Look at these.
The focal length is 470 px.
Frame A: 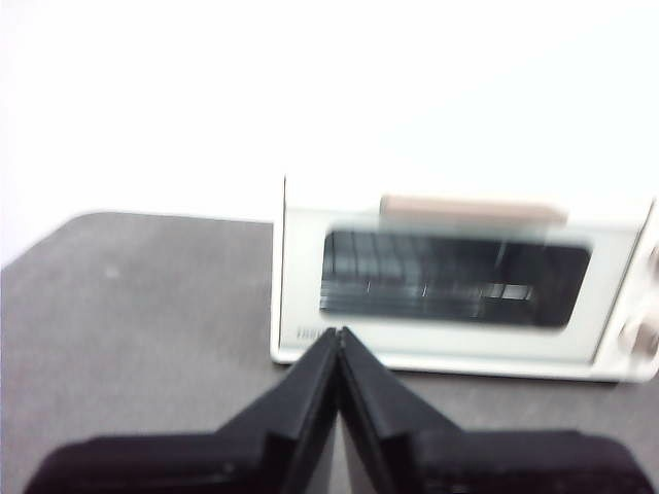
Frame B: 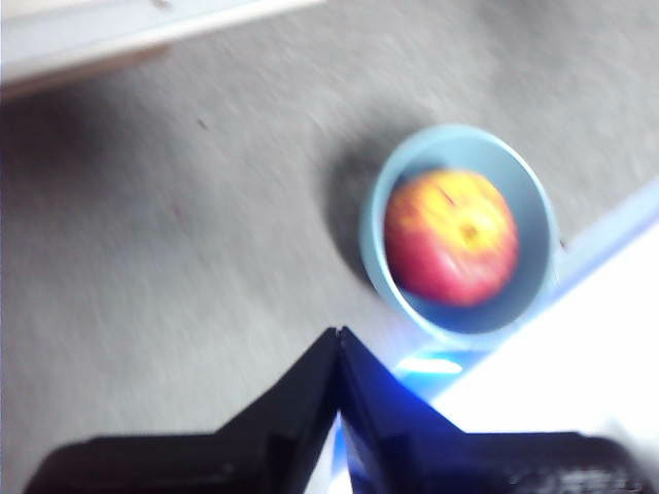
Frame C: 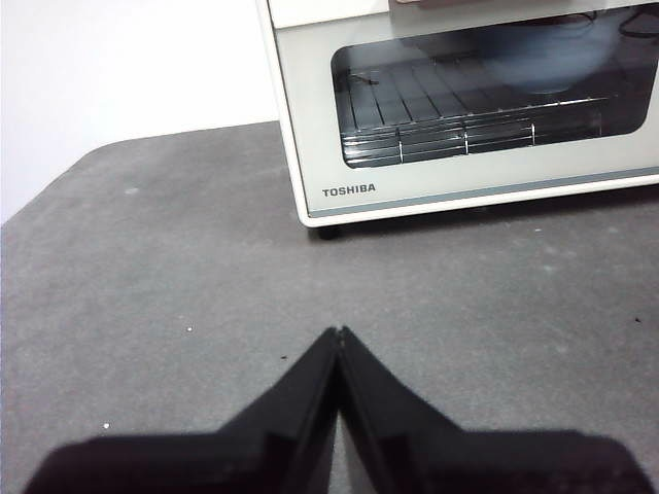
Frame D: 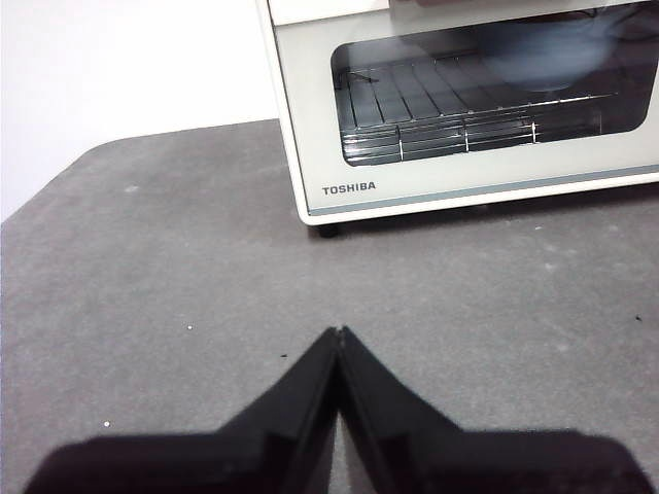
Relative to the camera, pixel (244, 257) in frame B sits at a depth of twenty-six centimetres.
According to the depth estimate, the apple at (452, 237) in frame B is twenty-four centimetres from the camera.
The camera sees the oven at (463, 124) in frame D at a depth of thirty-four centimetres.
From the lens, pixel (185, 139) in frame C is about sixty-nine centimetres away.
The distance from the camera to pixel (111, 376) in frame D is thirty centimetres.
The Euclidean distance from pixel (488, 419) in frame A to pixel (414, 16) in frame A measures fifty-three centimetres.
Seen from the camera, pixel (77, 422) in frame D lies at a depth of twenty-seven centimetres.
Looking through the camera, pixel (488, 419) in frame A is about forty-two centimetres away.
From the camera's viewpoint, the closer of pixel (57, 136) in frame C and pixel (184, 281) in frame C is pixel (184, 281) in frame C.
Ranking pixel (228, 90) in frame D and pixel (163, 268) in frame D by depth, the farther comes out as pixel (228, 90) in frame D.
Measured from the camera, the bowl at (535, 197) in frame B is twenty-eight centimetres away.
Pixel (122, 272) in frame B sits twenty-three centimetres from the camera.
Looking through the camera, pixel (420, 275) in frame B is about twenty-five centimetres away.
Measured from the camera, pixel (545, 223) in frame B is twenty-eight centimetres away.
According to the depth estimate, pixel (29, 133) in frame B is twenty-two centimetres from the camera.
